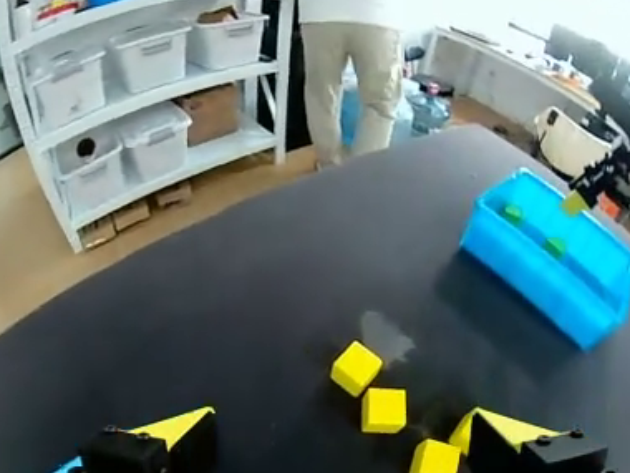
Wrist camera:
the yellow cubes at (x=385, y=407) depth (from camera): 24.1 cm
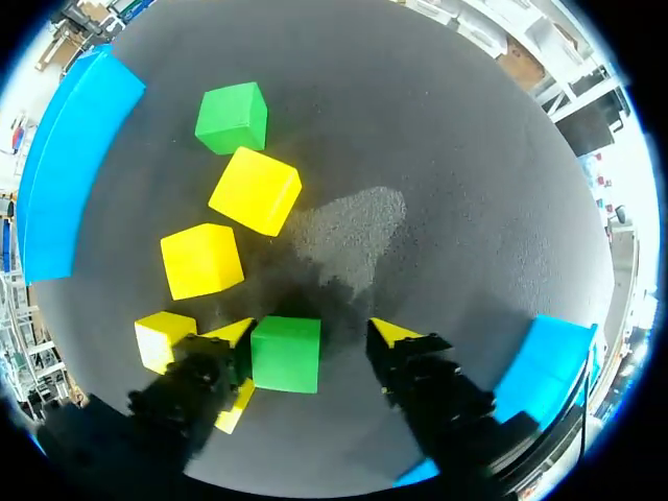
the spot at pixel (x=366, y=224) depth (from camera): 10.7 cm
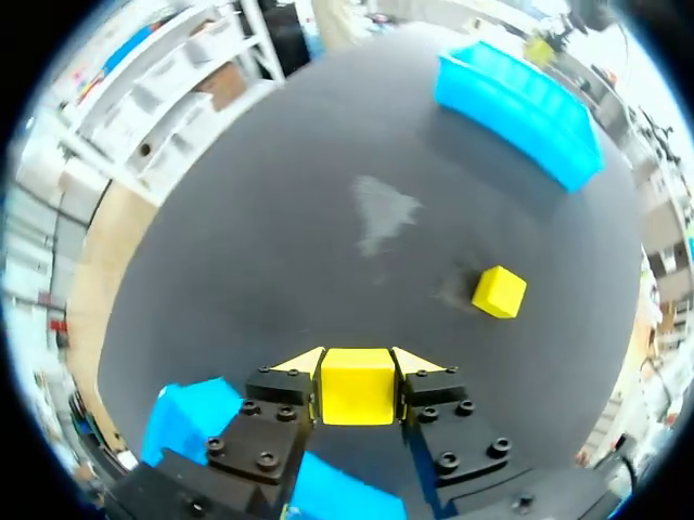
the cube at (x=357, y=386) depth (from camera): 8.5 cm
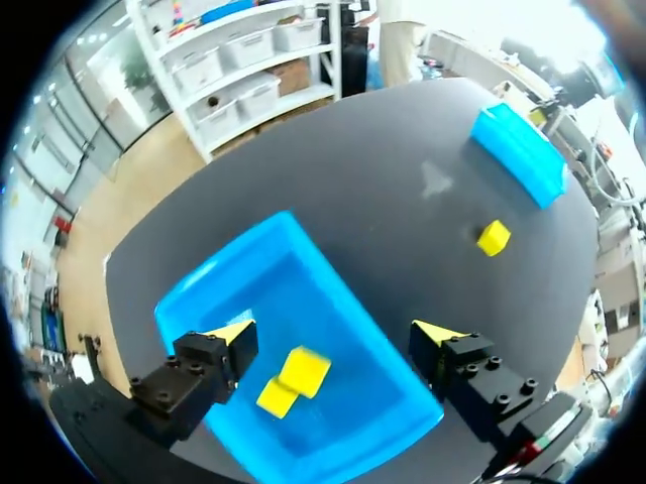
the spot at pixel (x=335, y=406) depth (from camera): 17.6 cm
